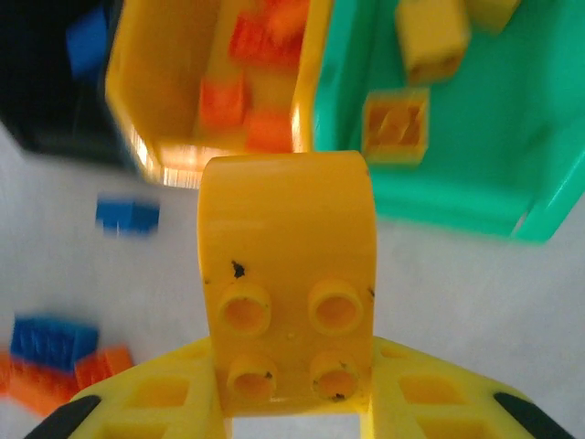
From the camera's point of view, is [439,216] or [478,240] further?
[478,240]

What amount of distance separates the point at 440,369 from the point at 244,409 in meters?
0.040

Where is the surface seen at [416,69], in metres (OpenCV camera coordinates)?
(0.077, -0.091, 0.214)

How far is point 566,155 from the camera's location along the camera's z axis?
157 millimetres

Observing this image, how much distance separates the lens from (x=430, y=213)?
18.9cm

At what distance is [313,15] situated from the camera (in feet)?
0.561

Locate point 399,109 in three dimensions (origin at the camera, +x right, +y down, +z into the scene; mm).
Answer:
(59, -59, 190)

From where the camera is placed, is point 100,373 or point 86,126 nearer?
point 100,373

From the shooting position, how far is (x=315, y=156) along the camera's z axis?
0.074 metres

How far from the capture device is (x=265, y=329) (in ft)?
0.220

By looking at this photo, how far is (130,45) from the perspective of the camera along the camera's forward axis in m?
0.199

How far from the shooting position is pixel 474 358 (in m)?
0.209

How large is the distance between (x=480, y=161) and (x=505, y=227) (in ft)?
0.172

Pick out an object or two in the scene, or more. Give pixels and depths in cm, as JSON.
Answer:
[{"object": "yellow lego", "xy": [286, 312], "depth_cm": 6.8}, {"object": "green bin", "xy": [475, 147], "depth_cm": 21.6}]

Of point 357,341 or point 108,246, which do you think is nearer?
point 357,341

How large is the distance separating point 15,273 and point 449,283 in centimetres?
35.4

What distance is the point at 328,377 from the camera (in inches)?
2.80

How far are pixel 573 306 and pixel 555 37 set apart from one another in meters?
0.147
